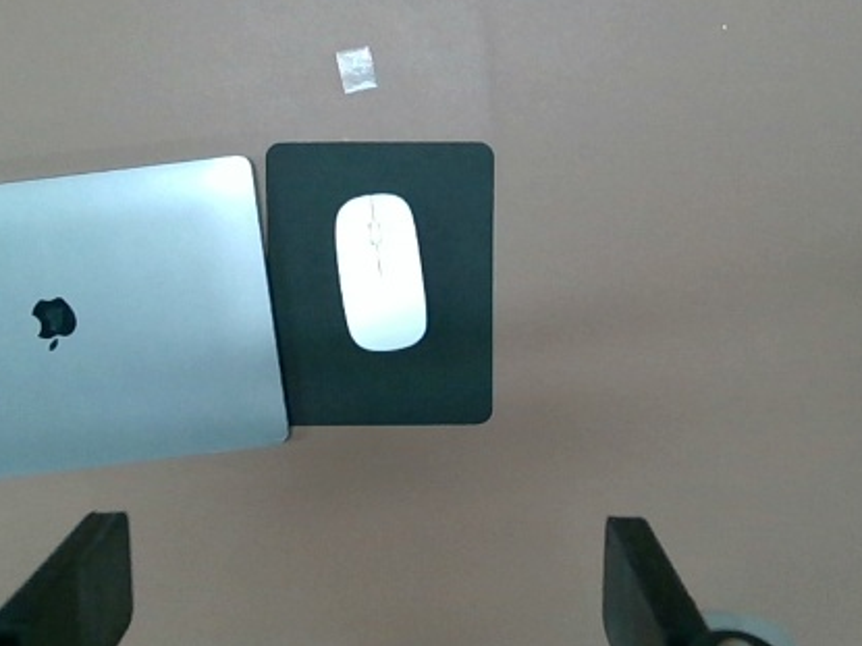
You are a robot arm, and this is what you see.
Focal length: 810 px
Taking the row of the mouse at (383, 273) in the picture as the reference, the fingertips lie below it.
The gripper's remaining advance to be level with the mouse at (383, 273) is 15.6 inches.
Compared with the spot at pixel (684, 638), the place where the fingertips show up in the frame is higher.
